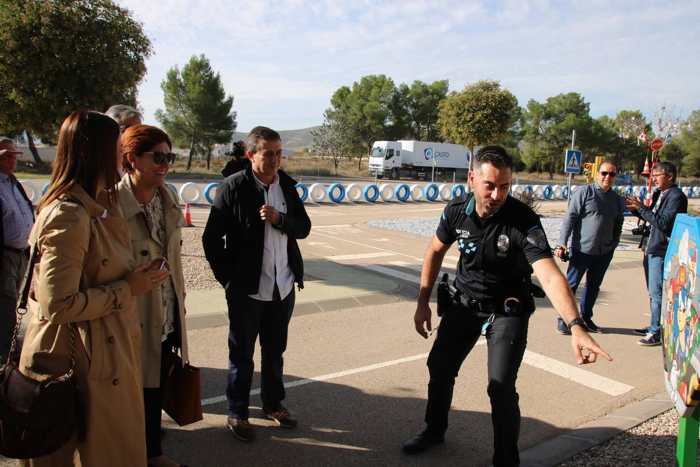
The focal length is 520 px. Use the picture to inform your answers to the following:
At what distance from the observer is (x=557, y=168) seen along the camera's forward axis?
225ft

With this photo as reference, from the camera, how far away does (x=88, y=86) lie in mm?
9547

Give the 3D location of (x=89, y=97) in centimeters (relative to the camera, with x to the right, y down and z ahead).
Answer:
(-479, -250, 952)

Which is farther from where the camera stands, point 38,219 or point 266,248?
point 266,248

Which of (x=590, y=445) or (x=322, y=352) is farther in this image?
(x=322, y=352)

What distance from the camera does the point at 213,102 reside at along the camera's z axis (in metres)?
47.4

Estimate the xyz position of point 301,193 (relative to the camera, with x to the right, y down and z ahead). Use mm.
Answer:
(-2068, -1696, 21859)

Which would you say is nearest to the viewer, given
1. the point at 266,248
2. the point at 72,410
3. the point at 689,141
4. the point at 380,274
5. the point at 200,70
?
the point at 72,410

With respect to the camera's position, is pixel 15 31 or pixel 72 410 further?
pixel 15 31

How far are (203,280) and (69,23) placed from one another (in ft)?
19.9

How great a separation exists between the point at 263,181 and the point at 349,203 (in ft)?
65.3

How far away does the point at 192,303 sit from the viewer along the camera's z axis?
6.44 metres

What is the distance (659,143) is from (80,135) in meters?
18.3

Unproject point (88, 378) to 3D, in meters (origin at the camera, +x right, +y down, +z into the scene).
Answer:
(-1.07, 0.59, 2.12)

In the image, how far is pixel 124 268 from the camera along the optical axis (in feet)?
7.51

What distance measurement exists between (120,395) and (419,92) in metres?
69.0

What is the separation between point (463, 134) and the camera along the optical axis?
26.2 m

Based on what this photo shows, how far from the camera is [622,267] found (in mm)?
10648

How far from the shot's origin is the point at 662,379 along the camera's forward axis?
4.88m

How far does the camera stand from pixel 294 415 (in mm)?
3844

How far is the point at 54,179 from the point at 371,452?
2.48 metres

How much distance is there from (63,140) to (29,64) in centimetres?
867

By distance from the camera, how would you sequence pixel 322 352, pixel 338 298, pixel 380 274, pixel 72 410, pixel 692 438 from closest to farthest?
pixel 72 410
pixel 692 438
pixel 322 352
pixel 338 298
pixel 380 274
